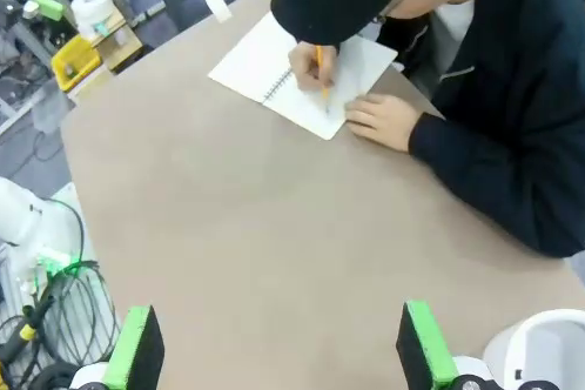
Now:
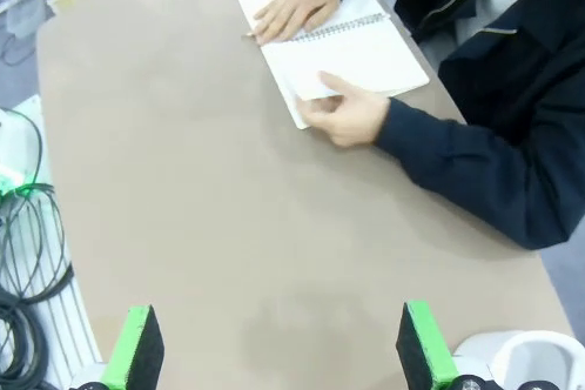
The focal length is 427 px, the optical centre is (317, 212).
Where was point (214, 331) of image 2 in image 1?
[256, 366]
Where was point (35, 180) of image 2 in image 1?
[81, 258]
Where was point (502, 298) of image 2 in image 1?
[523, 292]
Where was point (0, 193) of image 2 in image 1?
[50, 274]
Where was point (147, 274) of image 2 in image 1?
[189, 324]
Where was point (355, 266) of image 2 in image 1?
[376, 286]
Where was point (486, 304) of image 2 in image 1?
[508, 300]
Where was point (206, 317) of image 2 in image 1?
[247, 355]
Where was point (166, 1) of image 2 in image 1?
[171, 80]
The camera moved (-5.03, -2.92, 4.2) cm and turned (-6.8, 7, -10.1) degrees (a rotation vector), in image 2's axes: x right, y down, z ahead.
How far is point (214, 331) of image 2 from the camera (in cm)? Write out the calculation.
Match in image 1: (256, 366)
Lens distortion: too large to triangulate
Estimated depth ≈ 50.7 cm
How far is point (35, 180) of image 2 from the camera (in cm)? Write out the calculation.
Match in image 1: (81, 258)
Lens distortion: too large to triangulate
Estimated depth ≈ 69.1 cm
